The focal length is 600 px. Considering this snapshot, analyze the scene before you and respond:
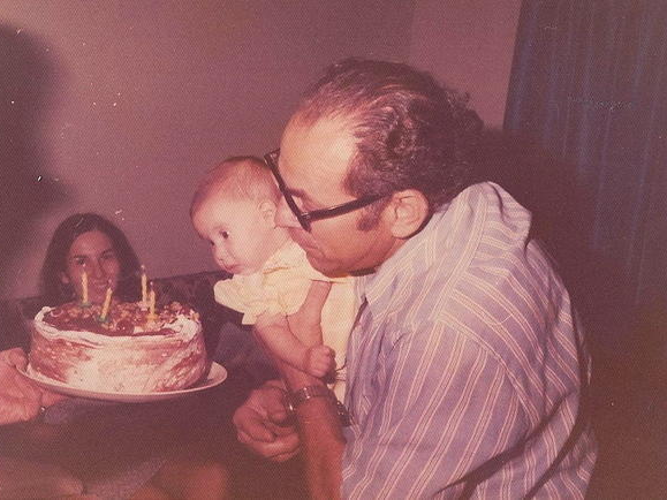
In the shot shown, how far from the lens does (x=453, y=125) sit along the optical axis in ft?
2.38

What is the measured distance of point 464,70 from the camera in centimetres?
136

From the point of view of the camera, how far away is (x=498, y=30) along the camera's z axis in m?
1.62

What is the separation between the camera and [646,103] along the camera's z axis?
1627 millimetres

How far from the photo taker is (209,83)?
0.92m

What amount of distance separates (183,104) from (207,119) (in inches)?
2.0

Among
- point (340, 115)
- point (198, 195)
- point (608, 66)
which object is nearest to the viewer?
point (340, 115)

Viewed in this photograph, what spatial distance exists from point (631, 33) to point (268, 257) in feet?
4.01

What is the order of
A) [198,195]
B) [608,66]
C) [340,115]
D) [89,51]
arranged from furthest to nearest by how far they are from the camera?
[608,66]
[198,195]
[89,51]
[340,115]

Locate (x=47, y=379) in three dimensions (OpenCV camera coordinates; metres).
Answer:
(-0.41, 0.18, 0.86)

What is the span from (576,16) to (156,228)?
1353mm

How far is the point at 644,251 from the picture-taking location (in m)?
1.72

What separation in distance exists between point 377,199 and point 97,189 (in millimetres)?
461

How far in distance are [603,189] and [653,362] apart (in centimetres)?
51

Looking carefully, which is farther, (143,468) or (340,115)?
(143,468)

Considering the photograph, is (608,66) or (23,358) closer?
(23,358)

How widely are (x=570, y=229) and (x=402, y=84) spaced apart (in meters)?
1.33

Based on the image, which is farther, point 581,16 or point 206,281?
point 581,16

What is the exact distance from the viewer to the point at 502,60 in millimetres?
1741

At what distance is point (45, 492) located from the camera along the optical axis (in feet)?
2.55

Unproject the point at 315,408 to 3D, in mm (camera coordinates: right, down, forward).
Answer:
(-26, 226, 856)

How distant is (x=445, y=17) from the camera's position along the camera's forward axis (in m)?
1.21

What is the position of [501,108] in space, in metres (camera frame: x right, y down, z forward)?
(0.52, -0.44, 1.85)
